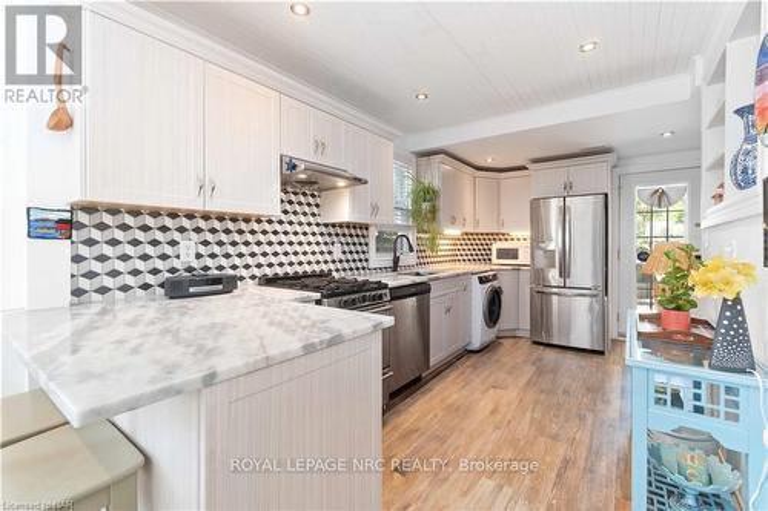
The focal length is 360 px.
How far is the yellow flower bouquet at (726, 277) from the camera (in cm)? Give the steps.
Edge pixels: (688, 275), (756, 279)
Actual size: about 22.1 cm
Size in pixels = sqrt((756 - 688)^2 + (279 - 275)^2) = 68 px
Distance = focal length * actual size / size in pixels = 360 * 22.1 / 68 = 117.0 cm
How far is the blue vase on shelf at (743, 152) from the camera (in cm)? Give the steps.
Edge pixels: (745, 104), (742, 190)
Actual size: about 36.2 cm
Size in pixels = sqrt((745 - 742)^2 + (190 - 104)^2) = 86 px
Distance = focal length * actual size / size in pixels = 360 * 36.2 / 86 = 151.5 cm
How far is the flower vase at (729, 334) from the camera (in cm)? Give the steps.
Edge pixels: (724, 298), (738, 372)
Actual size: about 24.9 cm
Size in pixels = sqrt((738 - 724)^2 + (372 - 298)^2) = 75 px
Distance = focal length * actual size / size in pixels = 360 * 24.9 / 75 = 119.5 cm
